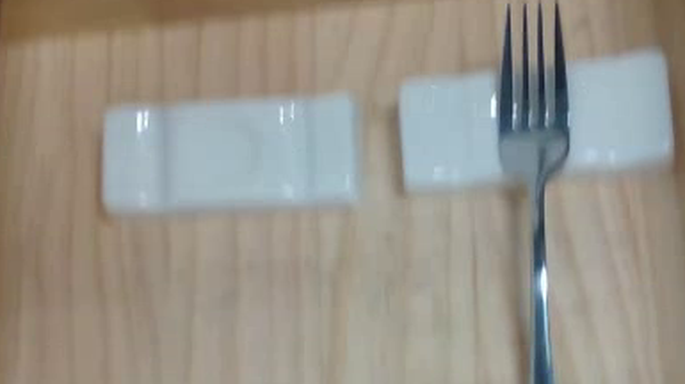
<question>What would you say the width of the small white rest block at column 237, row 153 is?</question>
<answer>~1.7 in</answer>
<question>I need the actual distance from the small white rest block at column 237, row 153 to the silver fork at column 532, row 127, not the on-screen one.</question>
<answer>~4.5 in</answer>
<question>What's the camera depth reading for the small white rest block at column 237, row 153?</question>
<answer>~16.6 in</answer>
